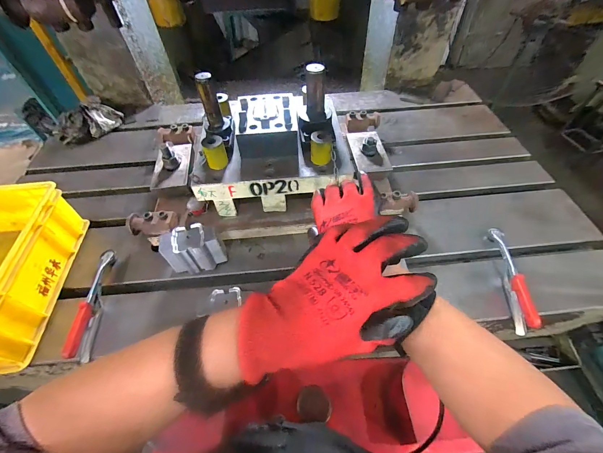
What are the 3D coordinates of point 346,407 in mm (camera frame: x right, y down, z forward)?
(81, 326, 516)

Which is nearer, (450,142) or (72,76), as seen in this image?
(450,142)

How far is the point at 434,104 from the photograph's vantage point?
3.327 ft

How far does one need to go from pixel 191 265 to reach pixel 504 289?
60.9 cm

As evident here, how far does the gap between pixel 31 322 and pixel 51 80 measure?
1.438 metres

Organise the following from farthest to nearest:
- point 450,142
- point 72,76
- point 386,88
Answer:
point 72,76, point 386,88, point 450,142

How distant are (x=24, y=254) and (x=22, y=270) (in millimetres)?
27

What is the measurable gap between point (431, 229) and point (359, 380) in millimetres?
351

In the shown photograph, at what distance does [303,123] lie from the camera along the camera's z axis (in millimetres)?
618

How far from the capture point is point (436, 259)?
1.962 feet

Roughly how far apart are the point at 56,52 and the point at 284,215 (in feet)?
4.183

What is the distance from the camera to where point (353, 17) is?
6.073 feet

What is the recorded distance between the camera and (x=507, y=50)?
73.73 inches

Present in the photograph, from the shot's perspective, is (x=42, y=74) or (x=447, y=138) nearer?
(x=447, y=138)

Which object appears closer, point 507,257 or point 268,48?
point 507,257

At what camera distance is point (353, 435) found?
0.488 metres

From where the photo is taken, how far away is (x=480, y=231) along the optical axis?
2.137 feet

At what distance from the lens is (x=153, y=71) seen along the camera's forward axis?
106.8 cm

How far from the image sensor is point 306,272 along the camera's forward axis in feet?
0.790

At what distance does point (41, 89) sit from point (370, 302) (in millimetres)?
1890

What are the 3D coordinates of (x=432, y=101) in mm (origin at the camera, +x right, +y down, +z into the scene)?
(466, -447, 1019)

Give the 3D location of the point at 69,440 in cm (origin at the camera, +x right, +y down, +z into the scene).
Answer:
(-16.3, 15.1, 20.1)

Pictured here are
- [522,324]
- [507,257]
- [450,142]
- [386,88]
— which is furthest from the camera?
[386,88]
